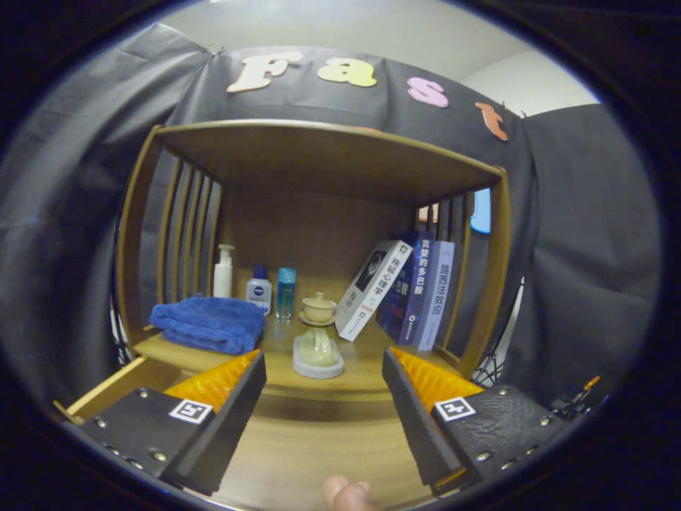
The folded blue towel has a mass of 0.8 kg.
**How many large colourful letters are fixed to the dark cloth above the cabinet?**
Four letters

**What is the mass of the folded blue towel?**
The folded blue towel has a mass of 0.8 kg.

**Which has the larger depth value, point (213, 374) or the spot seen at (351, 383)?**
That's the spot seen at (351, 383).

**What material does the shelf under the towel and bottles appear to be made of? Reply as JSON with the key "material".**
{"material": "wood"}

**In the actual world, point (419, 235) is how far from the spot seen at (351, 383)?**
Around 13.1 in, point to point.

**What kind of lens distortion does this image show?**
Fisheye distortion

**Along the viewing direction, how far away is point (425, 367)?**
It's 4.4 in away.

